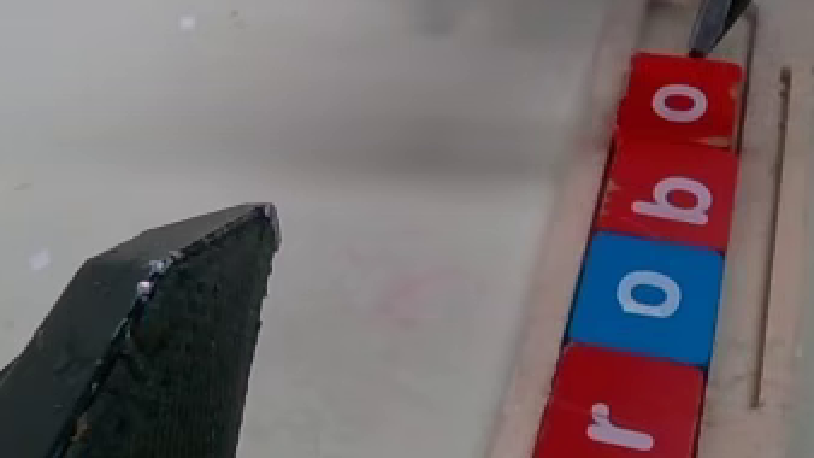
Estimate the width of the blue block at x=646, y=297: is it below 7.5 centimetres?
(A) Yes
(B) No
A
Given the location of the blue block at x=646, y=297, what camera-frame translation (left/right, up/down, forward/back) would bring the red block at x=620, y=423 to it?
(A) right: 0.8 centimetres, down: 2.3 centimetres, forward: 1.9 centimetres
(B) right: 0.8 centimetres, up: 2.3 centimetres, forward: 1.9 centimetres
B
